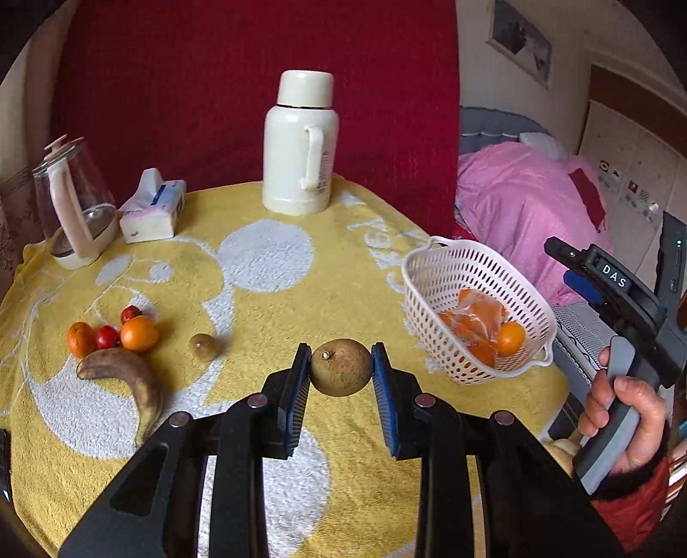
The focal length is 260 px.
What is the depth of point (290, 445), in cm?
6.8
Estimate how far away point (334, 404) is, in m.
0.210
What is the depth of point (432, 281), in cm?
30.6
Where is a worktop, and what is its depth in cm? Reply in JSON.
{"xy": [267, 258], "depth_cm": 33.3}
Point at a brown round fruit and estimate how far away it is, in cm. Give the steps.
Pixel: (340, 365)
Opposite edges: (341, 338), (341, 396)
Size in pixels = 396 − 338 = 58 px
Physical size ≈ 2.6 cm
Distance = focal length × physical size / size in pixels = 260 × 2.6 / 58 = 11.7 cm
